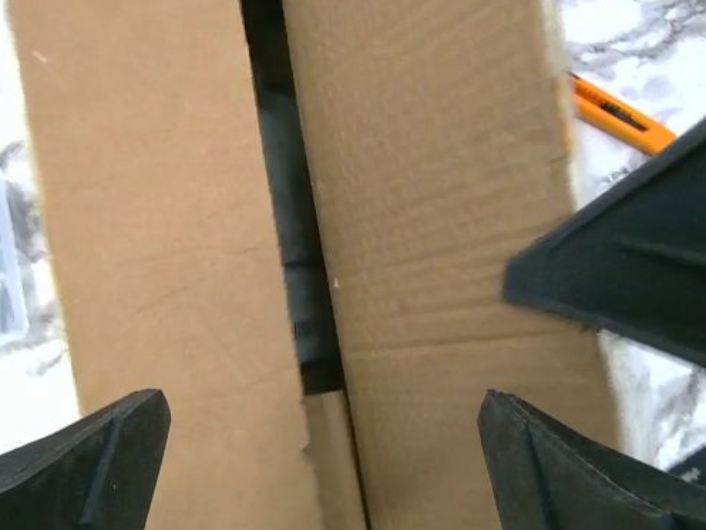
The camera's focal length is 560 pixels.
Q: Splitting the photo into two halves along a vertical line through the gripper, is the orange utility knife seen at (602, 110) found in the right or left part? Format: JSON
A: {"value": "right"}
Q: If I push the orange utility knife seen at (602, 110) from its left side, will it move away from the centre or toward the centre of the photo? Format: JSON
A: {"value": "away from the centre"}
